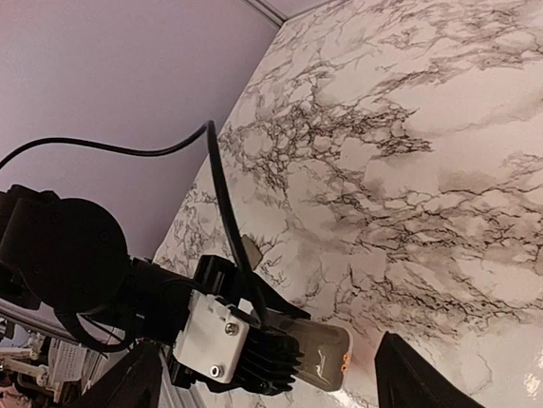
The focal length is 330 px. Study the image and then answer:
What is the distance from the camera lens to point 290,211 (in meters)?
0.41

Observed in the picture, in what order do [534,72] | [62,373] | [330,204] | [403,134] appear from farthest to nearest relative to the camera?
1. [62,373]
2. [330,204]
3. [403,134]
4. [534,72]

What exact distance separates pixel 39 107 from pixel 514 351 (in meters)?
0.86

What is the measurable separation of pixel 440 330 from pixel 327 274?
0.13 m

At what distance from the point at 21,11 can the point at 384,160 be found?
31.84 inches

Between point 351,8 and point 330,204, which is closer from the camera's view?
point 330,204

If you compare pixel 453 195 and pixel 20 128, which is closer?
pixel 453 195

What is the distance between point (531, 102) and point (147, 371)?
0.31 metres

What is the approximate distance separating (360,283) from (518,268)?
140 millimetres

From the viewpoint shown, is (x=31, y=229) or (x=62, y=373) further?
(x=62, y=373)

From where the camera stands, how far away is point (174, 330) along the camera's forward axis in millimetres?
208

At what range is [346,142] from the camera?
37.9 cm

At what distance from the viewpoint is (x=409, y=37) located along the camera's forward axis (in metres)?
0.36

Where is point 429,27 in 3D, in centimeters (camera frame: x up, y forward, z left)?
(21.8, 33.5, -19.9)

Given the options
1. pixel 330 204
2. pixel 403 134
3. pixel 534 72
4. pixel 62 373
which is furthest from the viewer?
pixel 62 373

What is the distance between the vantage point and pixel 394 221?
0.28 m

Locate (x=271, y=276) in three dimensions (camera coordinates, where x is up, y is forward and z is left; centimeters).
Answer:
(-8.5, 38.2, 0.0)

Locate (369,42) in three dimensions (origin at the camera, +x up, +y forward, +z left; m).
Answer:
(0.232, 0.421, -0.144)

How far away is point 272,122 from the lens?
551 millimetres

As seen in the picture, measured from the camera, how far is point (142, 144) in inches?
28.37

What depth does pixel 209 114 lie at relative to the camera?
2.568ft

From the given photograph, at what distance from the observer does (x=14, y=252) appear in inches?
4.74

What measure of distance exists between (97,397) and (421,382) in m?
0.08
